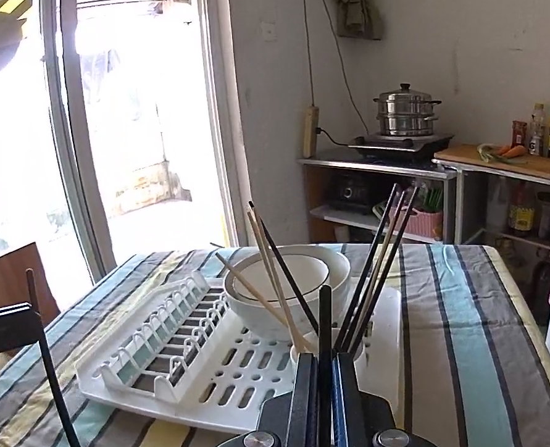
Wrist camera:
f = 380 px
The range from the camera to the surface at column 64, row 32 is 108 centimetres.
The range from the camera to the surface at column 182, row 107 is 249 centimetres.
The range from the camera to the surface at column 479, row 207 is 139 centimetres.
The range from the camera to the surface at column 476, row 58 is 142 centimetres.
